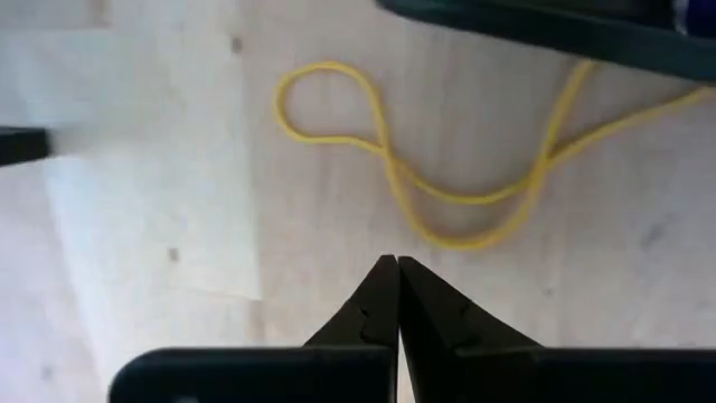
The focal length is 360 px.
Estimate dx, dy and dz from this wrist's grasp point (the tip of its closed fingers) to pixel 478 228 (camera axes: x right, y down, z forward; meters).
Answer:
(0.026, -0.012, 0.003)

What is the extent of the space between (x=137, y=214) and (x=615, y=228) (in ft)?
0.54

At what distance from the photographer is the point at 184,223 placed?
5.31 inches

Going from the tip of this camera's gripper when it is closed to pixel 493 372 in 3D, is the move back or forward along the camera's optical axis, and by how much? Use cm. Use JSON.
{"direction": "back", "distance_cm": 6.5}

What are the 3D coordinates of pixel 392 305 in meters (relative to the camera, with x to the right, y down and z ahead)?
(0.006, 0.020, 0.074)

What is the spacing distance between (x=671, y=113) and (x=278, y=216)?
116 millimetres

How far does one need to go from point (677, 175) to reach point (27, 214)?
23.1 centimetres

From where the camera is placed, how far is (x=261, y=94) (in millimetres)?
112

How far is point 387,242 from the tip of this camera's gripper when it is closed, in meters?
0.01

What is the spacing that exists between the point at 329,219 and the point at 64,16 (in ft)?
0.36

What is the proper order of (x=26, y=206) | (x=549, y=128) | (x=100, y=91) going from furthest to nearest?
(x=26, y=206) → (x=100, y=91) → (x=549, y=128)

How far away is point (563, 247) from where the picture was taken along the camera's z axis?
109 millimetres

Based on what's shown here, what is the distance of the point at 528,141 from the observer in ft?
0.33

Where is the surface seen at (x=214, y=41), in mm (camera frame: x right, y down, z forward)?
(-45, -50, 110)

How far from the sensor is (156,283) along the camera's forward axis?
0.486ft

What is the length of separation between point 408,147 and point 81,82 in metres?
0.12

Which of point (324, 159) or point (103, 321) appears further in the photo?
point (103, 321)

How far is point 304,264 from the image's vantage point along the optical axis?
0.426 feet

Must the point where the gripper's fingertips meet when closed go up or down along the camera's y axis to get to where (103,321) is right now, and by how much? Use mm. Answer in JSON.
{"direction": "down", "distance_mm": 34}

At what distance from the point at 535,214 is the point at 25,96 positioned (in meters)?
0.18

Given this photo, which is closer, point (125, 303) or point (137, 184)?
point (137, 184)

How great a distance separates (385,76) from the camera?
0.337 ft

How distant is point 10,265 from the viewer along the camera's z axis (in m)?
0.16

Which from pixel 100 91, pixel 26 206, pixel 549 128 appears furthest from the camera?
pixel 26 206

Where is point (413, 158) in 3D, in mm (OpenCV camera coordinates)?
(16, -14, 109)

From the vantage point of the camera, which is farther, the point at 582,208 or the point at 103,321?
the point at 103,321

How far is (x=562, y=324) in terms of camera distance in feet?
0.38
